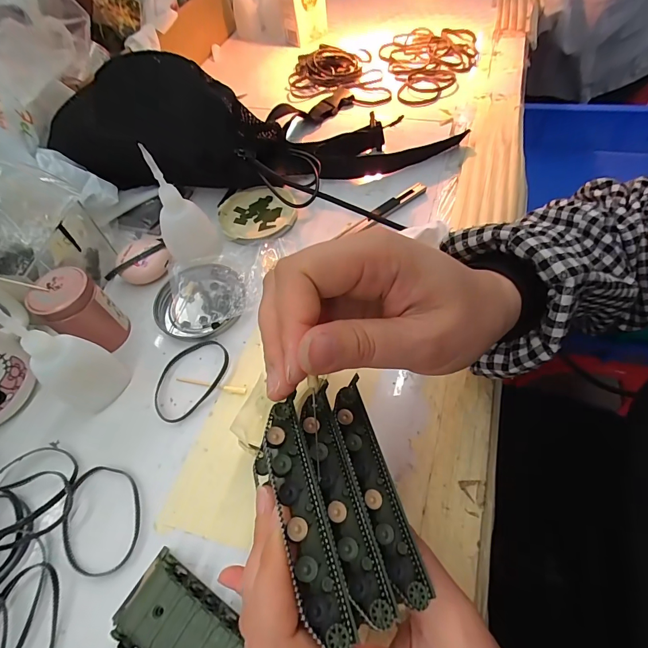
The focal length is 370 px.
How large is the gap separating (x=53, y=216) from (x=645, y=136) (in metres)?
0.831

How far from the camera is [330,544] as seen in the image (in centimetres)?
14.1

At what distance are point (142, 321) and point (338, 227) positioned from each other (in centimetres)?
20.4

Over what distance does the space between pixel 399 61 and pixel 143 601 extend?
0.669 meters

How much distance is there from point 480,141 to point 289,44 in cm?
41.7

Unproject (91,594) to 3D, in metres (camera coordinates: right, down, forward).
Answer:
(-0.139, 0.161, 0.223)

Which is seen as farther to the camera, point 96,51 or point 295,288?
point 96,51

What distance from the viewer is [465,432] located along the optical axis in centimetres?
25.3

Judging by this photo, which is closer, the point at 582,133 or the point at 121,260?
the point at 121,260

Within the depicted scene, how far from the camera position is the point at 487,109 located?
0.463 m

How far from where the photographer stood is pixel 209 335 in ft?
1.027

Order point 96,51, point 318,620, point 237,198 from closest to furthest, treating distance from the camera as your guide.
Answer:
1. point 318,620
2. point 237,198
3. point 96,51

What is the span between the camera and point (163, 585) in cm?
21.2

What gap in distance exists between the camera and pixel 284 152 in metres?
0.398

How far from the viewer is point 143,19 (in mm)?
500

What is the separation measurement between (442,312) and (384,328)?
0.089 feet

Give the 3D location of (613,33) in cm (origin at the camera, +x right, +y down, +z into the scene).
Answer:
(57.0, -57.1, 73.5)

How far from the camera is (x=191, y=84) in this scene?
374mm

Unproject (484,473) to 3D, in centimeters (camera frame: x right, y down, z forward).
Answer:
(10.3, 9.6, 23.9)

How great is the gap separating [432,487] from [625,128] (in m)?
0.691

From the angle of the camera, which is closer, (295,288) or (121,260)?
(295,288)

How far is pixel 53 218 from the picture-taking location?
1.061ft

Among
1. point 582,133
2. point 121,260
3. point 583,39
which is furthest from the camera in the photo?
point 583,39
